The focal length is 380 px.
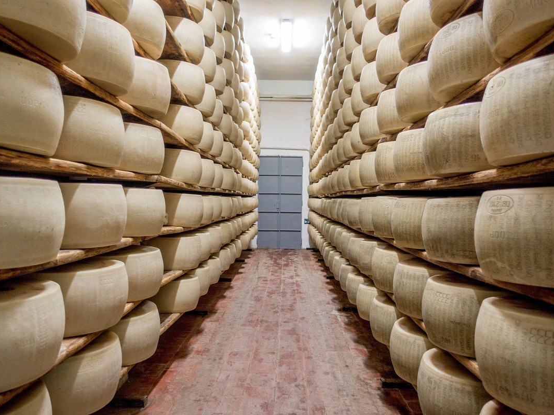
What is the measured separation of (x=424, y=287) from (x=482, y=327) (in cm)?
48

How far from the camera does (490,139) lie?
0.96 m

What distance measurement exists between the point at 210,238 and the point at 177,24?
1.53 m

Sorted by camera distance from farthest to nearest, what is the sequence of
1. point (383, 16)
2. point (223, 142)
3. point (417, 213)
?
point (223, 142), point (383, 16), point (417, 213)

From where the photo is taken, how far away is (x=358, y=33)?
9.46 ft

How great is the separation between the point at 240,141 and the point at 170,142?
2.42 metres

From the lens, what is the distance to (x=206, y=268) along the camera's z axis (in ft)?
9.57

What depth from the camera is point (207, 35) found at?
2.88 meters

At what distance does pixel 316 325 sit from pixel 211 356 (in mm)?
932

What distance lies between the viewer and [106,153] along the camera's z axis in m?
1.40

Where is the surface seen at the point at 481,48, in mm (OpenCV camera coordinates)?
(640, -499, 1192)

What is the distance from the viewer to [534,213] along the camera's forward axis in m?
0.86

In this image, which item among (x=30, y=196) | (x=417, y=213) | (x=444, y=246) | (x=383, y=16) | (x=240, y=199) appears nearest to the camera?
(x=30, y=196)

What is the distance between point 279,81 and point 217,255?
5.69 metres

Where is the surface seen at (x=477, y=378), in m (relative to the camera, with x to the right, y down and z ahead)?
(0.64, 0.55, 1.21)

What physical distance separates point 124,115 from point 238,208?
9.93ft

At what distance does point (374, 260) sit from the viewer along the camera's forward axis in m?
2.10

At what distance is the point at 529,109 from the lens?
33.5 inches

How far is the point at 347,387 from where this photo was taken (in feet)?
6.41

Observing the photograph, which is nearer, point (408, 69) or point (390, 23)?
point (408, 69)

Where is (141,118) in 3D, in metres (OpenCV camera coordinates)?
(-0.65, -0.43, 1.83)

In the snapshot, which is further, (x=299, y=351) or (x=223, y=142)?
(x=223, y=142)

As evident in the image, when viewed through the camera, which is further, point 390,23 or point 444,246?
point 390,23
